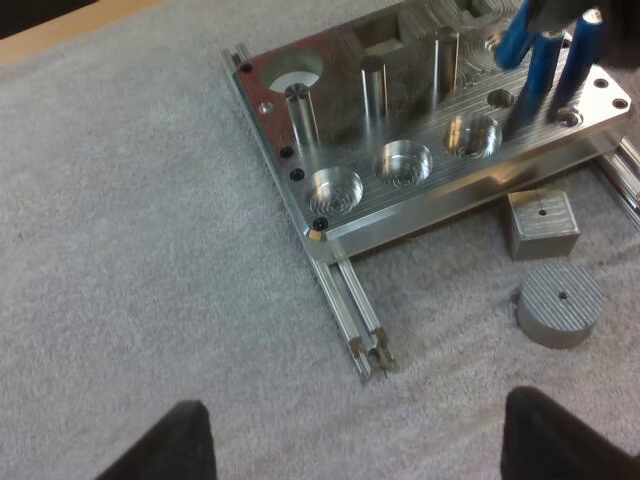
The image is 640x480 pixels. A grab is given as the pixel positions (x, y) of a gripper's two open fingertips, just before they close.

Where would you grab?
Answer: [[504, 288], [609, 334]]

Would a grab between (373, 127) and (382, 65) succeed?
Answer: Yes

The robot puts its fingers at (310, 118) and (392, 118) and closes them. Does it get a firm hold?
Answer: No

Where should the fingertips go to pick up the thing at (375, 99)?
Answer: [[348, 98], [401, 93]]

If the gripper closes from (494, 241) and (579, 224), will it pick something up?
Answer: Yes

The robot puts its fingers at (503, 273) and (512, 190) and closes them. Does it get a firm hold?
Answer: No

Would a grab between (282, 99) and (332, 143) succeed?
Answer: Yes

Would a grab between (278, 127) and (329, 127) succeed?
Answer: Yes

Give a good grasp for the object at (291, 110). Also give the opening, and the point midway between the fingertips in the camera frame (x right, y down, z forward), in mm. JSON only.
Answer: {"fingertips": [[277, 129], [330, 116]], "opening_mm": 38, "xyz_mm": [-20, -90, 426]}

